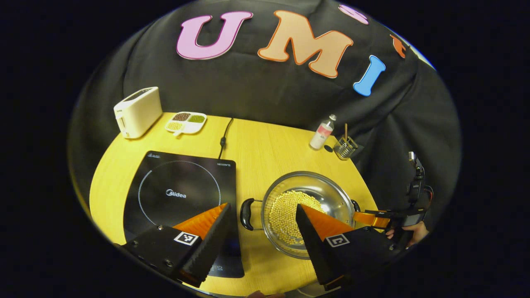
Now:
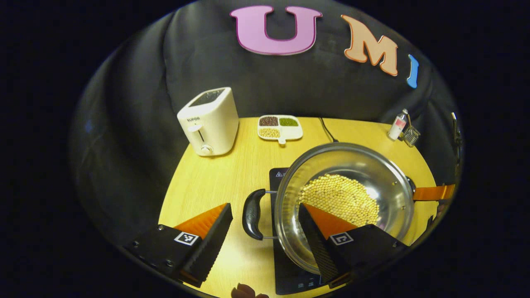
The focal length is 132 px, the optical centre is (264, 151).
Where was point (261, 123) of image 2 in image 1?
[174, 118]
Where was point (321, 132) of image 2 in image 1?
[222, 130]
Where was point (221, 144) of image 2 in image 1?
[134, 130]
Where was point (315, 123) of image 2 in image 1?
[222, 122]
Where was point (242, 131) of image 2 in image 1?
[159, 123]
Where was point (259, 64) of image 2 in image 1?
[184, 68]
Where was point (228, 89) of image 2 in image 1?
[155, 88]
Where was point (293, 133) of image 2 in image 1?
[192, 128]
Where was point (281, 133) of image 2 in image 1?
[182, 127]
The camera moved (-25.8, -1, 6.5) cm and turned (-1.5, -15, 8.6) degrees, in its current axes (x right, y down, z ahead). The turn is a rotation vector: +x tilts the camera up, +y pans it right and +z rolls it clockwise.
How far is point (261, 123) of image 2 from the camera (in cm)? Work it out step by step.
Match in image 1: (174, 118)
Lens distortion: too large to triangulate
Depth ≈ 45.6 cm
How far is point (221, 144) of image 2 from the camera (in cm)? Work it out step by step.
Match in image 1: (134, 130)
Lens distortion: too large to triangulate
Depth ≈ 32.8 cm
